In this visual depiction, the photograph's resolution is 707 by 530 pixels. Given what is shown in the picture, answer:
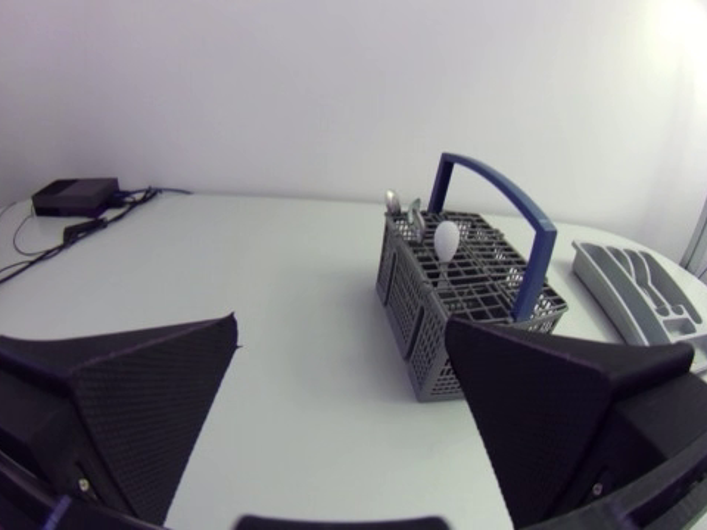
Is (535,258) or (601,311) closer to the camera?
(535,258)

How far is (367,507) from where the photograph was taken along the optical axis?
0.763 ft

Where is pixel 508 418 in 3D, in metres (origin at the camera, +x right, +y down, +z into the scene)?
(0.038, 0.038, 0.069)

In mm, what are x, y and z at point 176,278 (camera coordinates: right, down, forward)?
(-268, 25, 456)

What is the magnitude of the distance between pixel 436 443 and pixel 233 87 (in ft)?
2.31

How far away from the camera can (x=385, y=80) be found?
602mm

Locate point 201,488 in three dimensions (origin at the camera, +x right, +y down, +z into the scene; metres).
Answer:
(-0.129, 0.199, 0.222)

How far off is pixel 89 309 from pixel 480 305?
501mm

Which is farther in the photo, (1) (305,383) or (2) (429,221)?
(2) (429,221)

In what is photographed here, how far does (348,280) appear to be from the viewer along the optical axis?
505 mm

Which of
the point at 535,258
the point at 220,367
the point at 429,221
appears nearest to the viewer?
the point at 220,367

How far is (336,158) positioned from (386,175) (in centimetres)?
11.9

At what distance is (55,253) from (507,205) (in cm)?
102.8

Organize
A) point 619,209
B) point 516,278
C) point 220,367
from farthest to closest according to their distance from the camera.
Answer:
point 619,209 > point 516,278 > point 220,367

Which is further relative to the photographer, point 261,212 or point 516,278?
point 261,212

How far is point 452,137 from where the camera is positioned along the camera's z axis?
0.68 metres

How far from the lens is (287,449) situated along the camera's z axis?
0.898 feet

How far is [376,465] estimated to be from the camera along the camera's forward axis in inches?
10.55

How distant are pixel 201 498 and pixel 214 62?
723mm

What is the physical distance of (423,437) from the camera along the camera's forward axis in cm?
29.6

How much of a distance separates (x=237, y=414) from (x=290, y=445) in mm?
62

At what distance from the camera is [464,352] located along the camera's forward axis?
9.4cm

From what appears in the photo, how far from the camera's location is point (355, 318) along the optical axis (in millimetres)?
436
